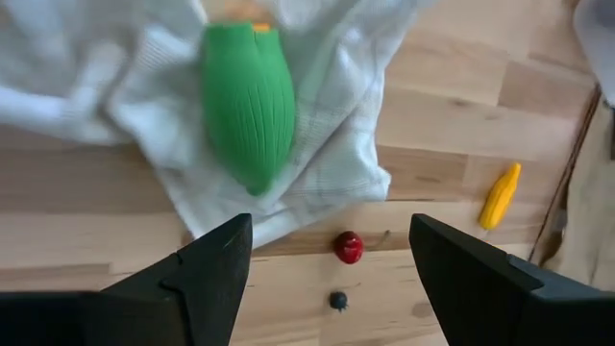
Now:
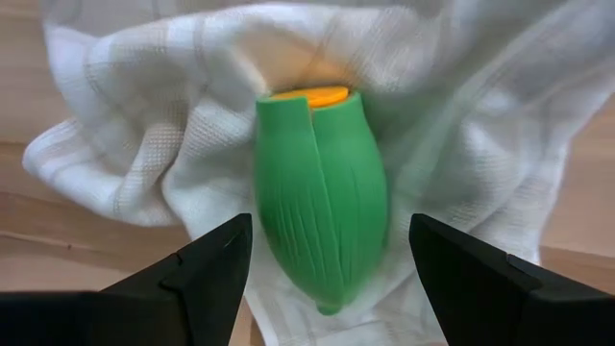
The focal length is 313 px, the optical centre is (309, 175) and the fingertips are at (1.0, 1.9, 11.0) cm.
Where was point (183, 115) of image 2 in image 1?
[130, 38]
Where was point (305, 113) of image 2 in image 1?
[251, 37]
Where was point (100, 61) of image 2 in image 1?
out of view
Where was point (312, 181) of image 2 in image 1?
[261, 91]
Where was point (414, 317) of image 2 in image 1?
[313, 193]
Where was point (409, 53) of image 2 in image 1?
[304, 3]
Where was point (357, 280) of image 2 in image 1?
[277, 169]
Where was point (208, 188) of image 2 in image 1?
[155, 105]
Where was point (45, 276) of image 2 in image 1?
out of view
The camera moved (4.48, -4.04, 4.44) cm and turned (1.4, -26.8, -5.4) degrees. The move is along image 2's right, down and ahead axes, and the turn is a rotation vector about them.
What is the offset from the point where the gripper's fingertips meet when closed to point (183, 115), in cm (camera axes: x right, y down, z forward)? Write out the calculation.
In image 1: (130, 38)
Lens distortion: small
With the camera's turn undone = (130, 38) rotated by (-1.4, 26.8, 5.4) degrees = (304, 56)
Disparity in x = 304 - 183 = 121 px
Pixels from centre = 304 - 309 = -5 px
Depth = (focal length * move right - pixels from centre * move ahead) / disparity = (313 * 4.48 - (-5) * 4.44) / 121 = (1402.24 - (-22.2)) / 121 = 1424.44 / 121 = 11.8 cm
Right of the camera = (x - centre x) * depth / focal length = (183 - 309) * 11.8 / 313 = -4.8 cm
Down from the camera = (y - centre y) * depth / focal length = (115 - 175) * 11.8 / 313 = -2.3 cm
From the fingertips = (right, down, depth) - fingertips = (-4.8, -2.3, 11.8) - (1.0, 1.9, 11.0) = (-5.8, -4.2, 0.8) cm
If I closed now, would that point be between the fingertips? no
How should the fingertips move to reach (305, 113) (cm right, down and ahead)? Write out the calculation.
In image 1: (251, 37)
Lens distortion: small
With the camera's turn undone = (251, 37) rotated by (-1.4, 26.8, 5.4) degrees = (414, 44)
Disparity in x = 414 - 305 = 109 px
Pixels from centre = 414 - 309 = 105 px
Depth = (focal length * move right - pixels from centre * move ahead) / disparity = (313 * 4.48 - 105 * 4.44) / 109 = (1402.24 - 466.2) / 109 = 936.04 / 109 = 8.6 cm
Right of the camera = (x - centre x) * depth / focal length = (305 - 309) * 8.6 / 313 = -0.1 cm
Down from the camera = (y - centre y) * depth / focal length = (113 - 175) * 8.6 / 313 = -1.7 cm
From the fingertips = (right, down, depth) - fingertips = (-0.1, -1.7, 8.6) - (1.0, 1.9, 11.0) = (-1.1, -3.6, -2.4) cm
If I closed now, would that point be between the fingertips? no
